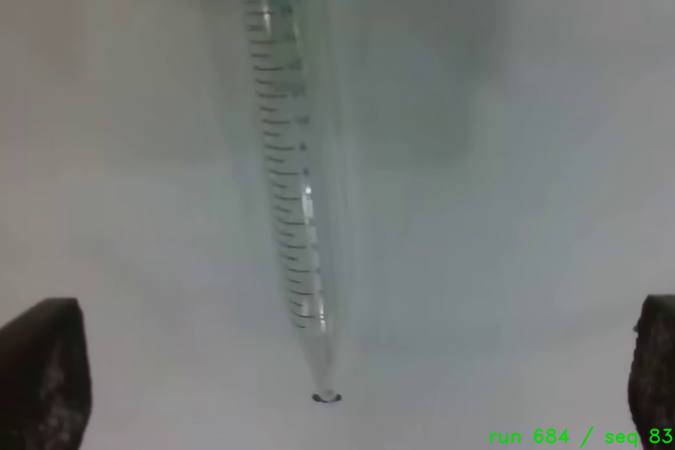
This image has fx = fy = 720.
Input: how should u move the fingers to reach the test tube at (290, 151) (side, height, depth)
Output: left by 1.6 centimeters, then up by 0.3 centimeters, then forward by 8.5 centimeters
